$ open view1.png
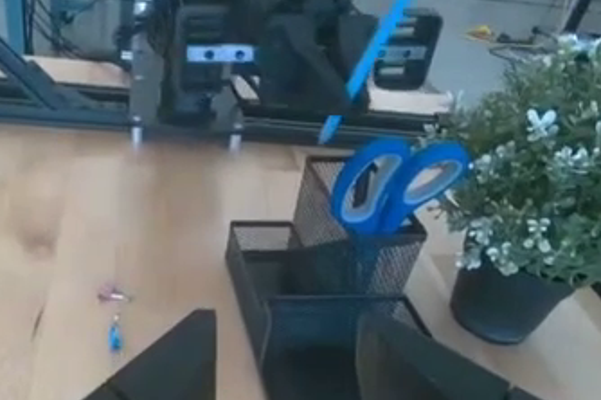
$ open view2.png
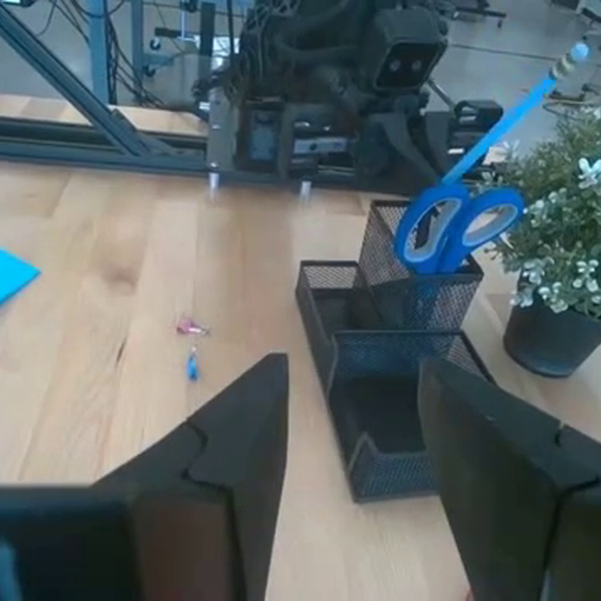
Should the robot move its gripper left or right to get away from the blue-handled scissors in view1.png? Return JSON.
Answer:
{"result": "left"}
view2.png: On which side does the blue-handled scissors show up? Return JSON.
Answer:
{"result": "right"}
